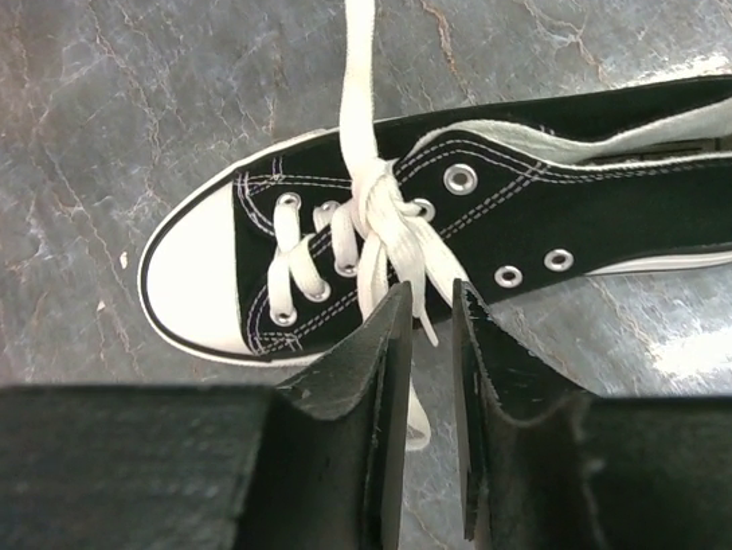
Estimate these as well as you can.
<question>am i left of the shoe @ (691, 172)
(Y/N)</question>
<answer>Y</answer>
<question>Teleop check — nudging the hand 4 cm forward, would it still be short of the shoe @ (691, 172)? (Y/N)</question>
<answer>N</answer>
